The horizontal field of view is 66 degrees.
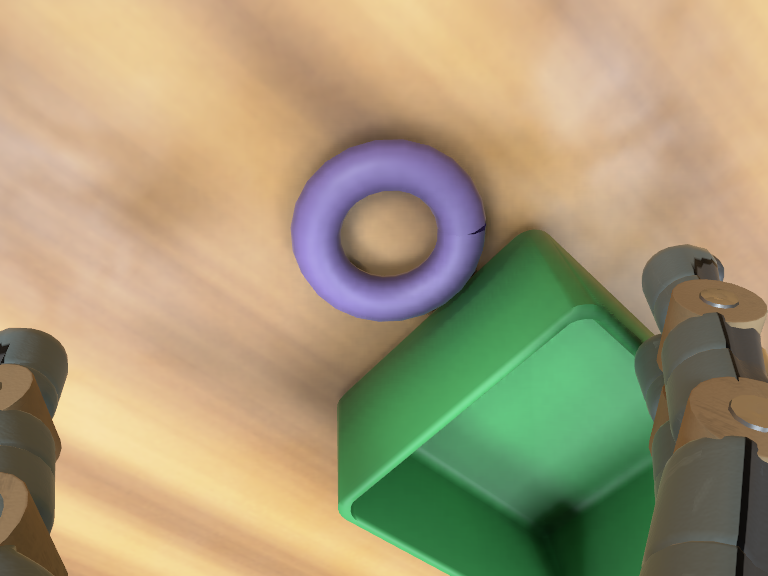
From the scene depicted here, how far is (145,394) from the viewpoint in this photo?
0.562 feet

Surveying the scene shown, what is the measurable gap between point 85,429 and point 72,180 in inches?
3.09

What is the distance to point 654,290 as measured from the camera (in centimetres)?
10.7

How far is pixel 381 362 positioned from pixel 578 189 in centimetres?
7.0

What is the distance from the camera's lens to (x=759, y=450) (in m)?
0.065

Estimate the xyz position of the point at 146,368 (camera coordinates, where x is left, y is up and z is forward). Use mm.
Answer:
(67, -23, 167)

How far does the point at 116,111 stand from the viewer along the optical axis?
13.1 cm

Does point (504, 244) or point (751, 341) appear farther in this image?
point (504, 244)

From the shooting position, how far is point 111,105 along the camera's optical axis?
0.429 feet

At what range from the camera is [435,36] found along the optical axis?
0.422 feet

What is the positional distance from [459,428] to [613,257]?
0.225ft

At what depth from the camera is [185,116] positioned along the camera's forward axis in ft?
0.437

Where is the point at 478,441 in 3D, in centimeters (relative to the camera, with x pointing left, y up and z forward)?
(-3.0, -4.8, 18.7)

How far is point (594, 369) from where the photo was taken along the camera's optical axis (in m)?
0.175

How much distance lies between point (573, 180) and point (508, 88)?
29 millimetres

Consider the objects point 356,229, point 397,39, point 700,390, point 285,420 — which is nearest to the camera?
point 700,390

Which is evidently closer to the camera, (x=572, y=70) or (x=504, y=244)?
(x=572, y=70)

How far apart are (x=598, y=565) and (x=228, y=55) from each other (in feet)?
0.599

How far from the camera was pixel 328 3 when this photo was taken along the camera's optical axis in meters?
0.124

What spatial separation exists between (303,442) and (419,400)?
5.9 centimetres

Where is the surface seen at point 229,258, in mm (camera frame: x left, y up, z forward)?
(39, 8, 152)

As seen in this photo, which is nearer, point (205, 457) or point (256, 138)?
point (256, 138)

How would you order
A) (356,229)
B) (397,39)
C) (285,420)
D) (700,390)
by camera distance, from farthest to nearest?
(285,420) → (356,229) → (397,39) → (700,390)
